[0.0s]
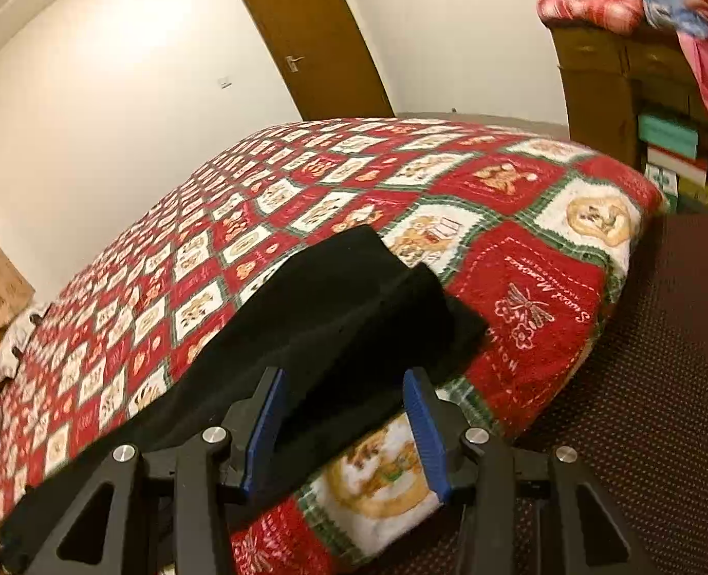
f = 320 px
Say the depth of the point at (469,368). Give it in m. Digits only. 0.13
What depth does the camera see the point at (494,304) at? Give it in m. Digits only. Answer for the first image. 0.15
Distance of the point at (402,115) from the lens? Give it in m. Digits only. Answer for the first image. 2.73
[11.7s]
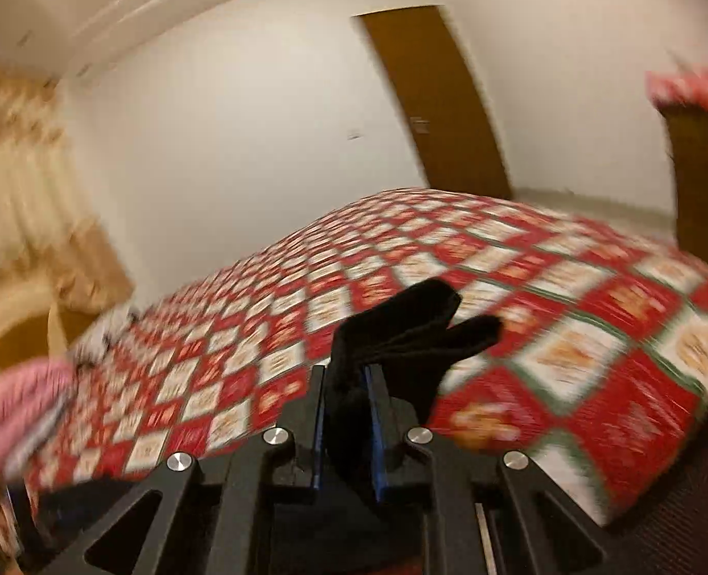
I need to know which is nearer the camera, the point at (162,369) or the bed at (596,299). bed at (596,299)
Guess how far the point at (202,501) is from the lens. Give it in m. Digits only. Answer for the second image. 0.06
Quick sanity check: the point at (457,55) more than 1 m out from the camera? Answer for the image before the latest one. Yep
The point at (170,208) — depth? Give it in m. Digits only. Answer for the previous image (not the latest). 1.00
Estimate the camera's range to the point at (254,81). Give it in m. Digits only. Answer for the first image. 2.03
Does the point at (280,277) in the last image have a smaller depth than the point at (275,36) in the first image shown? Yep
